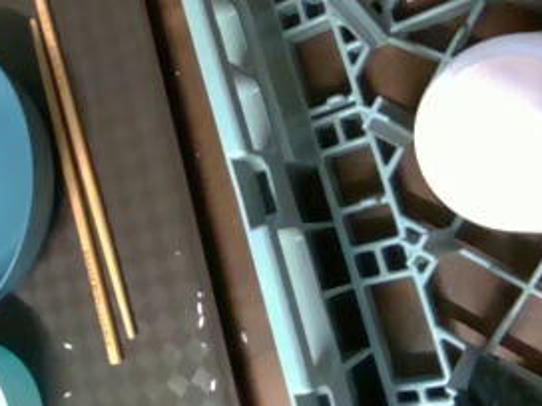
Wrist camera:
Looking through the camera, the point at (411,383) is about 330 mm away.
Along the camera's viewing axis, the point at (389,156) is 333 mm out.
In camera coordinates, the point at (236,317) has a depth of 370 mm.
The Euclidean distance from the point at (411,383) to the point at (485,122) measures 170 mm.
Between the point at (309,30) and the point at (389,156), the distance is 77 mm.
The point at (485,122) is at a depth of 200 mm.
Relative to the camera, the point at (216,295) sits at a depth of 375 mm.
